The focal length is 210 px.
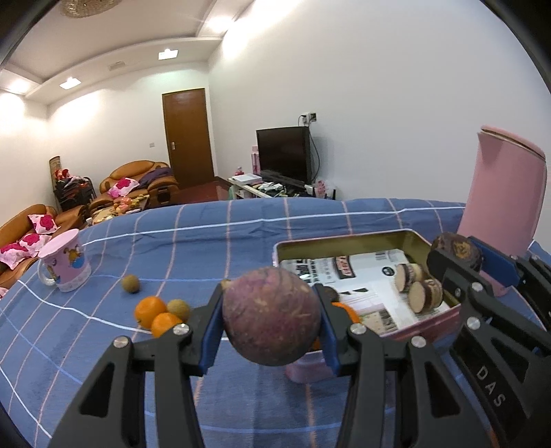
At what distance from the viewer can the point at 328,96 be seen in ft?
4.085

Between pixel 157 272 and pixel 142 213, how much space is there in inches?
5.51

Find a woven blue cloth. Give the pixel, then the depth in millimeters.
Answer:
(261, 227), 307 millimeters

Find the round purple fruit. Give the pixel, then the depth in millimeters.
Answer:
(271,315), 76 millimeters

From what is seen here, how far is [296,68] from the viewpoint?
4.530 feet

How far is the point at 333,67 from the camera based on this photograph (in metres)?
1.073

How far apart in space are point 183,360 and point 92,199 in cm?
437.8

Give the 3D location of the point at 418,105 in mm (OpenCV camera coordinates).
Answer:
(762, -662, 718)

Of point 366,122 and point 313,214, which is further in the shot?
point 366,122

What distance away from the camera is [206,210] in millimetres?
334

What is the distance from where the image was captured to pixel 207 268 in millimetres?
284

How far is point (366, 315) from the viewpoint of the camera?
19.3 centimetres

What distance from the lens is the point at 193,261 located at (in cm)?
29.4

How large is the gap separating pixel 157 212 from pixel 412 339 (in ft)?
1.303

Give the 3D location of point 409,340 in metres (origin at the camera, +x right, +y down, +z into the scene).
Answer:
(0.057, 0.043, 0.064)

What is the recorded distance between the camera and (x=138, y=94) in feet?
9.292

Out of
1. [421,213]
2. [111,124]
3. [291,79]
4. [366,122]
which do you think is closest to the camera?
[421,213]

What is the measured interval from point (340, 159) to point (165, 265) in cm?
138.4

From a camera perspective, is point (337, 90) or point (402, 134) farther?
point (337, 90)
